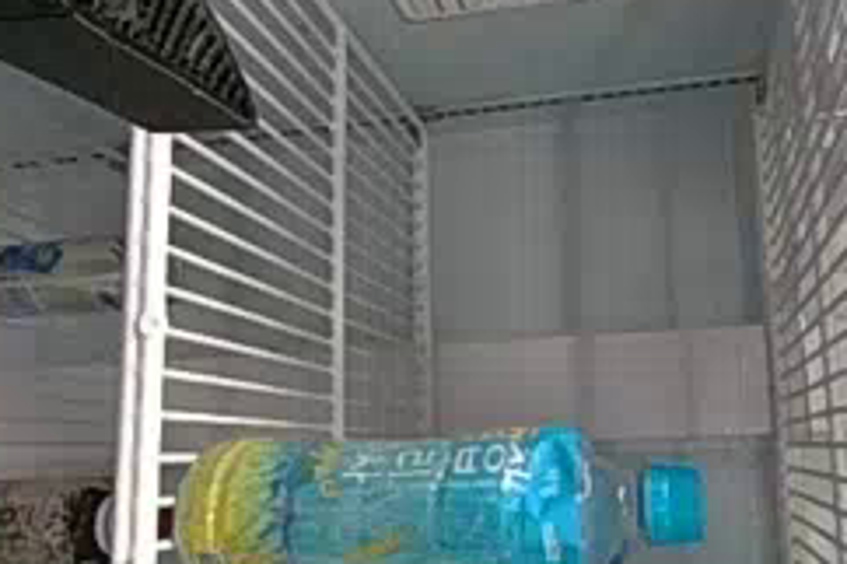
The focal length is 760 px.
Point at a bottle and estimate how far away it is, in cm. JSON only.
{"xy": [495, 509], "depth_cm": 27.4}
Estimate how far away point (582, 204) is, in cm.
63.4
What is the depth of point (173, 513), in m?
0.303
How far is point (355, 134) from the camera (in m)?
0.545
